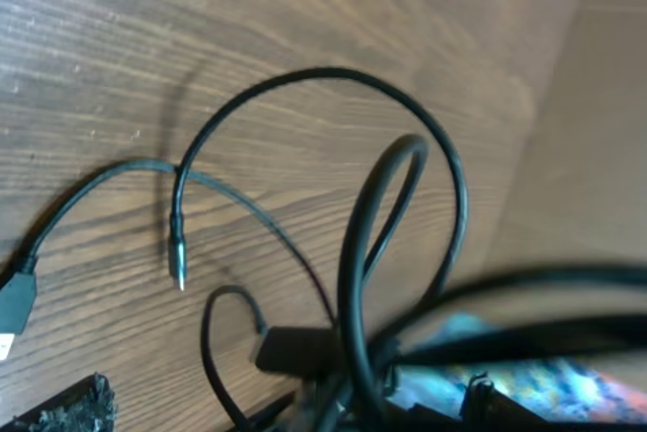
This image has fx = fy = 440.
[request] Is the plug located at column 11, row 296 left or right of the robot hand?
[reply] left
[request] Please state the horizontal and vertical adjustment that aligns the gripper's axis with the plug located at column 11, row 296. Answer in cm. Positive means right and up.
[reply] -12.0, -3.0
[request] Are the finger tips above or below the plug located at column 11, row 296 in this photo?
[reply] below
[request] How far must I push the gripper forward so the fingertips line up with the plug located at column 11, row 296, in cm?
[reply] 8.7
